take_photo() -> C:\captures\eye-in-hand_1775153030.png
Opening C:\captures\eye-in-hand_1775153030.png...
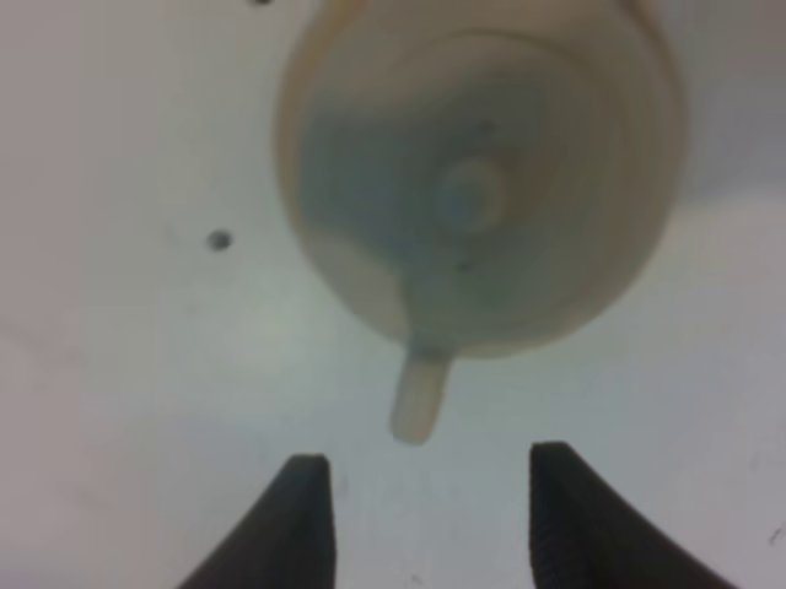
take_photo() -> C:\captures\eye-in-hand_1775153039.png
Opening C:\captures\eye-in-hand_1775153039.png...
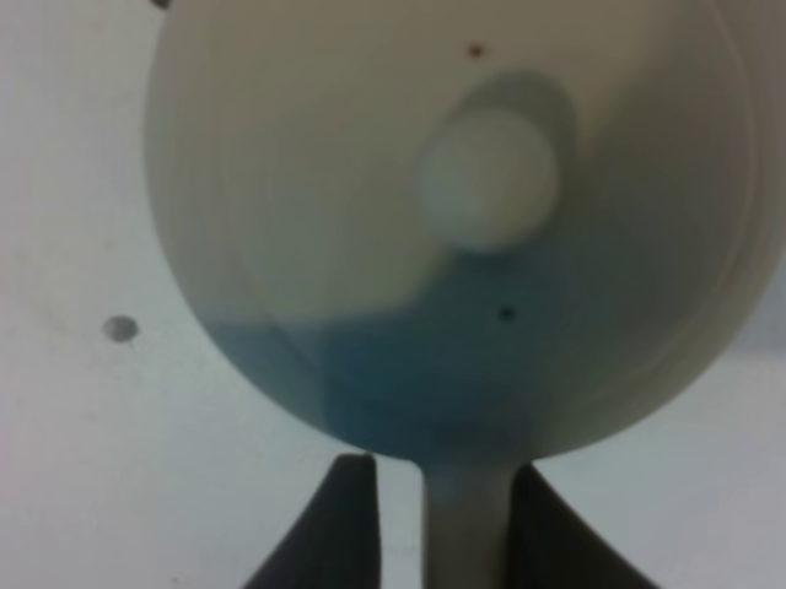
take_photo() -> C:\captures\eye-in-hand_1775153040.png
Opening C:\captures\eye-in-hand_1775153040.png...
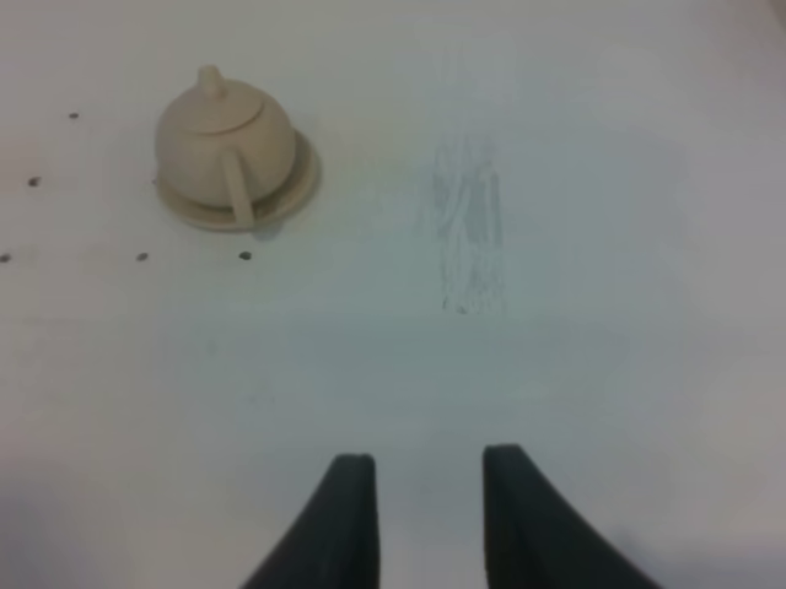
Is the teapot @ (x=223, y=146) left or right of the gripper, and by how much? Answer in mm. 94 millimetres to the left.
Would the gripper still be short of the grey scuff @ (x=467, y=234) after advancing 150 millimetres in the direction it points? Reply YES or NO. YES.
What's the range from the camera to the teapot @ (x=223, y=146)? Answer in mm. 446 millimetres.
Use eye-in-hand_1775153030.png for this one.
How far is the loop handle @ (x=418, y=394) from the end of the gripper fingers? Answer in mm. 115 millimetres.
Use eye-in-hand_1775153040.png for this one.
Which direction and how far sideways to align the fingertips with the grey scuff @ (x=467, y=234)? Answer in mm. 54 millimetres to the right.
